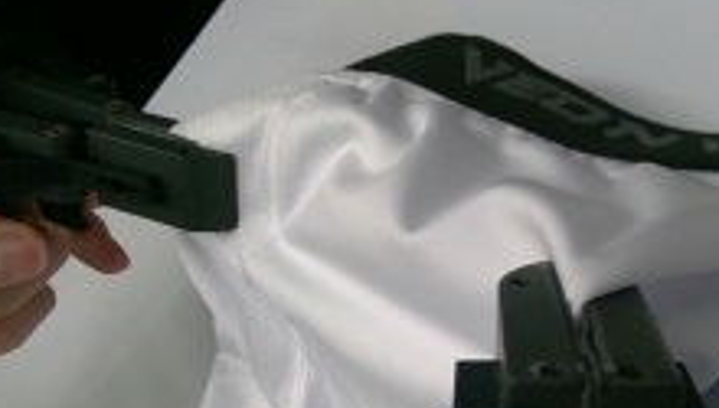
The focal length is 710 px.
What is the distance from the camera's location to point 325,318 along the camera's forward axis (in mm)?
170

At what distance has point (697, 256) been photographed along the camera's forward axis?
0.375 ft

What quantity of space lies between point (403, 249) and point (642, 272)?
5.6 centimetres

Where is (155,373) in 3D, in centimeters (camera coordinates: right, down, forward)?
(-9.4, 8.1, 35.0)

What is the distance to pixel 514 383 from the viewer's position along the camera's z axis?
0.08m

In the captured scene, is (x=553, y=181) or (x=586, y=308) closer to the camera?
(x=586, y=308)

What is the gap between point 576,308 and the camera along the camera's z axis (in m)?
0.10

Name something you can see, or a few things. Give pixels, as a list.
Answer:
- black waistband [612, 128]

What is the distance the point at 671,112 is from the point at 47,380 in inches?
14.93

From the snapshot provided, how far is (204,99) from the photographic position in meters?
0.53

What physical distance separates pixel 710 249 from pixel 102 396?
0.34 m

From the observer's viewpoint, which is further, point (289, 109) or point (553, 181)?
point (289, 109)

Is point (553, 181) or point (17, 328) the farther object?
point (17, 328)

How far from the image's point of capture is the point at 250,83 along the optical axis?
0.48m

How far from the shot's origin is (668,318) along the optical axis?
0.12 meters

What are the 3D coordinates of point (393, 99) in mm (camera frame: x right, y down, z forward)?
(9, -26, 181)

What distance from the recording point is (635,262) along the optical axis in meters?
0.11
